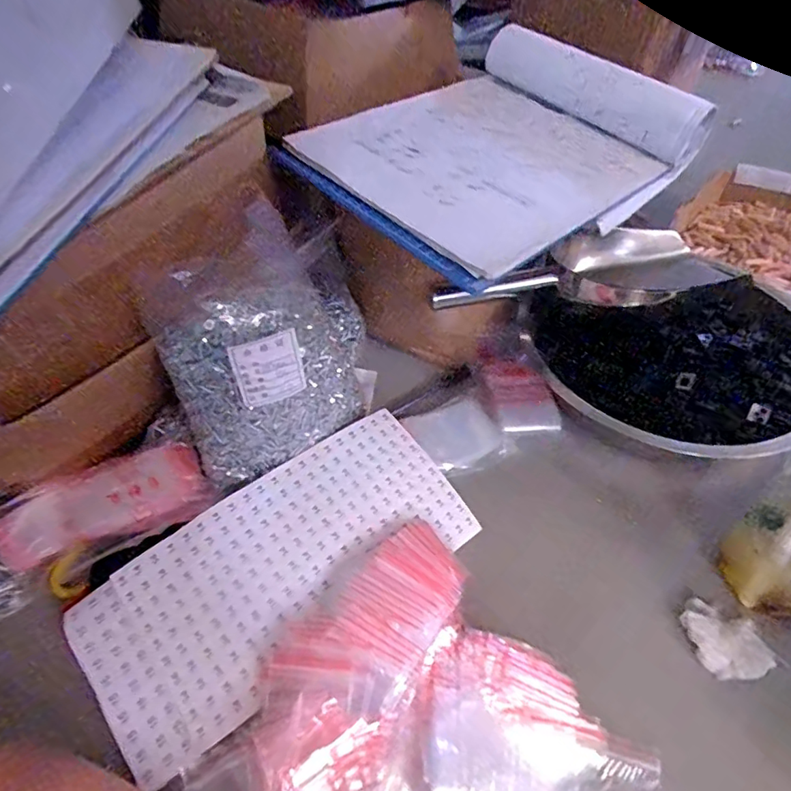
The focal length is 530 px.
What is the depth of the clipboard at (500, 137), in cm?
45.3
